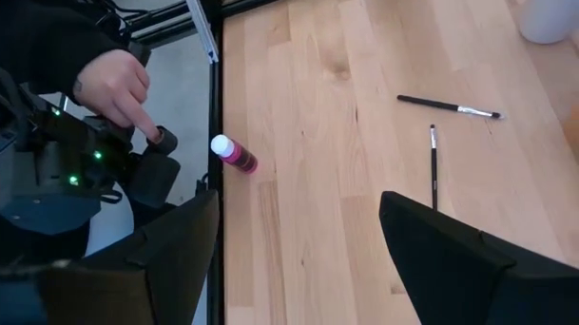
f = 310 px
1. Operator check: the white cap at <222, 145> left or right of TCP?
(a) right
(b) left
(b) left
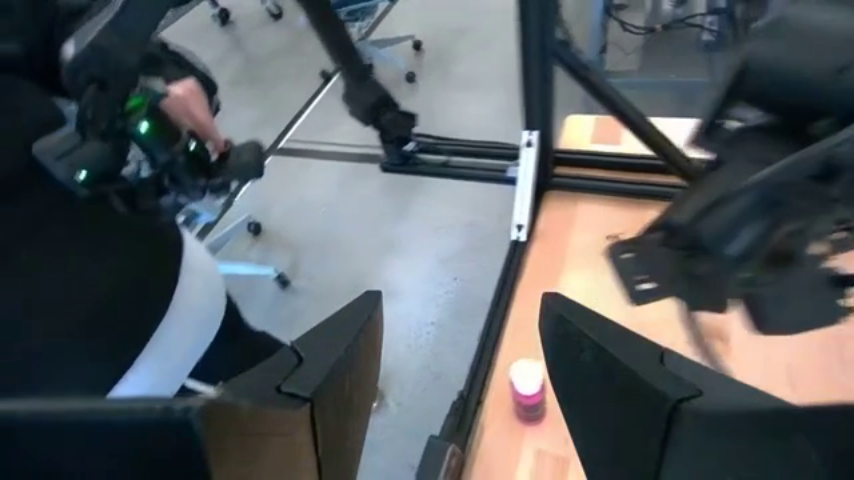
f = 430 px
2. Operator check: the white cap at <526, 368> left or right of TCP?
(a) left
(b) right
(b) right
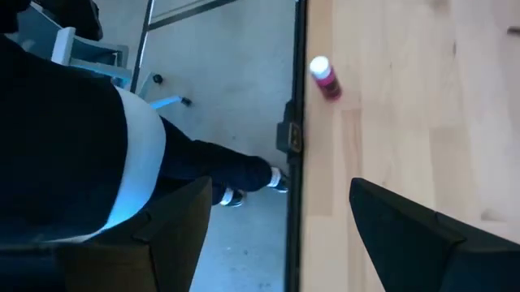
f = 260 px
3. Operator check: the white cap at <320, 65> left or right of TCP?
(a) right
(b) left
(a) right
